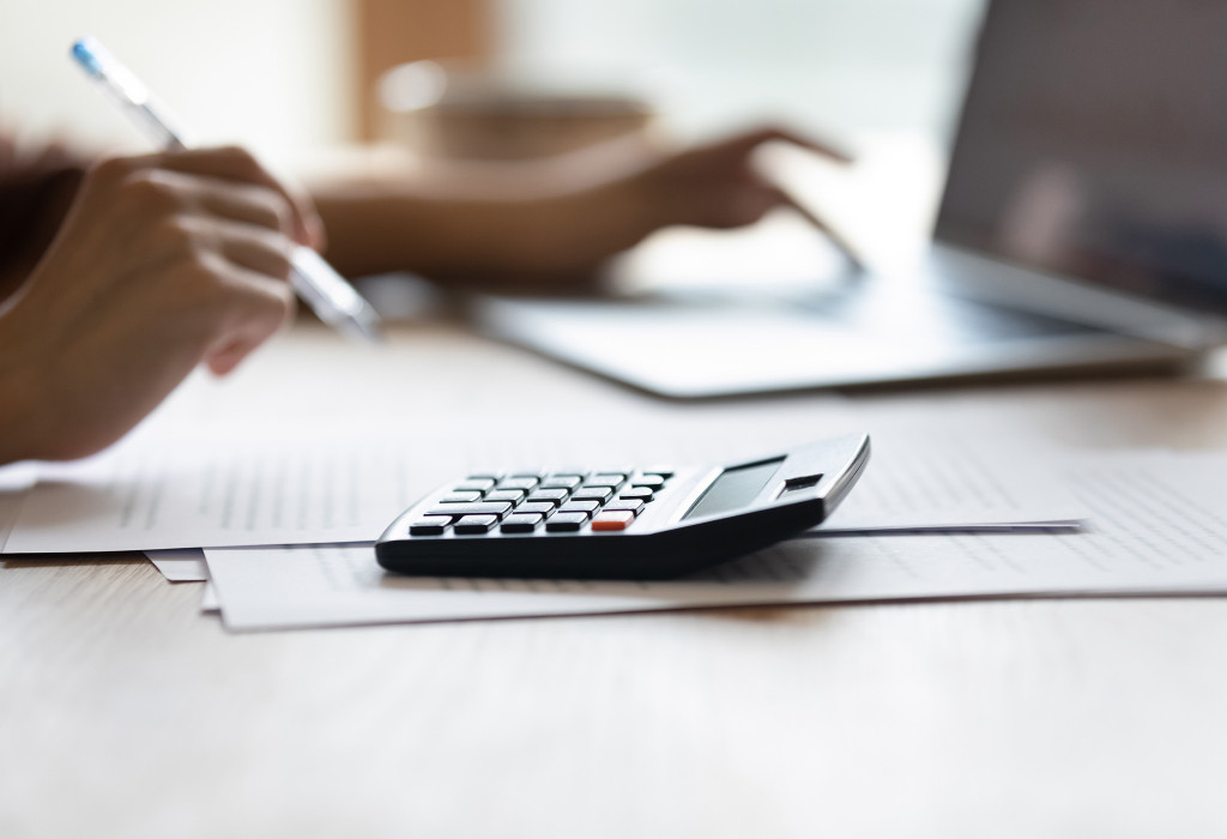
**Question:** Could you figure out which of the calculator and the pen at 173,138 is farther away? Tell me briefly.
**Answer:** That would be the pen.

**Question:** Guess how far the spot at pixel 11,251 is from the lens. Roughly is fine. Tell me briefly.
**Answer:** Around 23 inches.

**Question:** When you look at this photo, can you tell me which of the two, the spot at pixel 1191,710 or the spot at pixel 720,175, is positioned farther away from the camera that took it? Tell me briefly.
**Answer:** The spot at pixel 720,175 is farther.

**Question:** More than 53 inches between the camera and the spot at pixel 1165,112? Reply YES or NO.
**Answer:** NO

